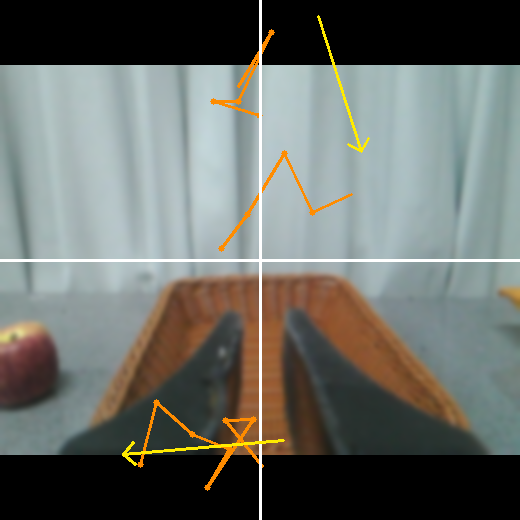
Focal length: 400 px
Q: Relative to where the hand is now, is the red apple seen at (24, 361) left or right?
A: Left
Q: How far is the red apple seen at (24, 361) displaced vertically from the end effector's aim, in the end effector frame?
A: 15.5 centimeters down
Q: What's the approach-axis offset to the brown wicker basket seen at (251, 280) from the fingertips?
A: 39.6 centimeters
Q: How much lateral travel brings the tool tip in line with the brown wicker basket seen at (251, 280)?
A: 0.7 centimeters to the left
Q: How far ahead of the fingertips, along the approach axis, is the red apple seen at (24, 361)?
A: 20.9 centimeters
